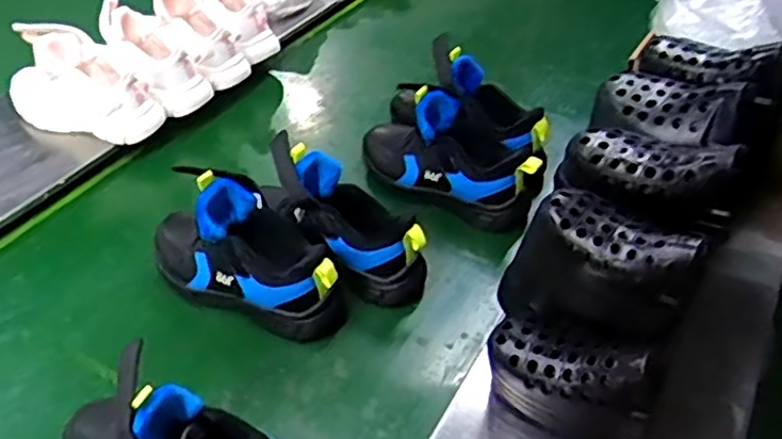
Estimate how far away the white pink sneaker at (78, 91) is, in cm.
93.8
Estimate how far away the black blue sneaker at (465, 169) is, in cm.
86.8
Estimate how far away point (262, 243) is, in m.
0.670
